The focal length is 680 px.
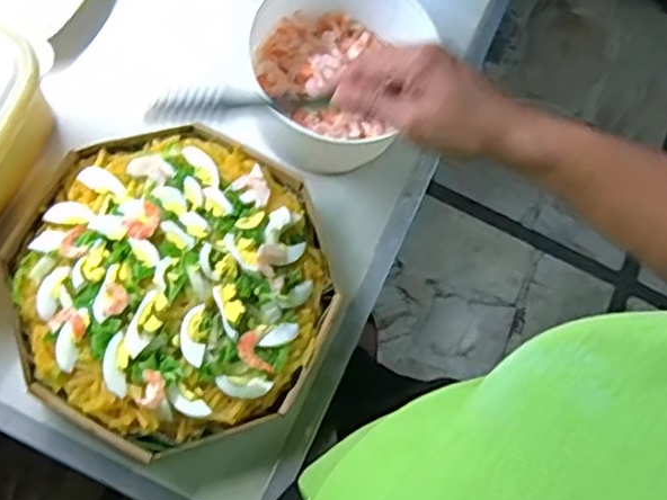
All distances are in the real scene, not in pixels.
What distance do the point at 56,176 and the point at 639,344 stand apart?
0.457 metres

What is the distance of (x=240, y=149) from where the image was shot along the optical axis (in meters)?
0.576

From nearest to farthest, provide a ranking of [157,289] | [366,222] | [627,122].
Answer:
[157,289], [366,222], [627,122]

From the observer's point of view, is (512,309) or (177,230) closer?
(177,230)

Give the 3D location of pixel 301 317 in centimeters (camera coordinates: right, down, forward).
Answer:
(-2.6, 5.4, 55.1)

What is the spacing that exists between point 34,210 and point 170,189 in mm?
111

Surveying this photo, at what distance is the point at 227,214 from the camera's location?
549 millimetres

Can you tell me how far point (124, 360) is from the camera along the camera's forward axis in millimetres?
504

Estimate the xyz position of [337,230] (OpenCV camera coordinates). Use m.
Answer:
(0.003, -0.018, 0.621)

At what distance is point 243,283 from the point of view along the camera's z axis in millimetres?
534

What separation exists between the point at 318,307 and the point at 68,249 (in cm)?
20.5

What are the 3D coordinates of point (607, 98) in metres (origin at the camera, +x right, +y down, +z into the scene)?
(0.592, -0.329, 1.523)

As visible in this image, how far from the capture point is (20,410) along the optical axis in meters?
0.525

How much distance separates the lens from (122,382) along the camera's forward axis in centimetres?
50.1

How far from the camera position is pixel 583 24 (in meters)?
1.549

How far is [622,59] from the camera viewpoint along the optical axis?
1534mm

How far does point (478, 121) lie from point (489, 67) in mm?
1167

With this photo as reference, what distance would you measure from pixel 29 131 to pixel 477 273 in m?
0.996

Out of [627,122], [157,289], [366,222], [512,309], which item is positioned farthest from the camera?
[627,122]

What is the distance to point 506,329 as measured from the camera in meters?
1.367

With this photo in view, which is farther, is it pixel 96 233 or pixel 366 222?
pixel 366 222

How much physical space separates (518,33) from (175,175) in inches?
46.14

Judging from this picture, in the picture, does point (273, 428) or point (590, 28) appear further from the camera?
point (590, 28)
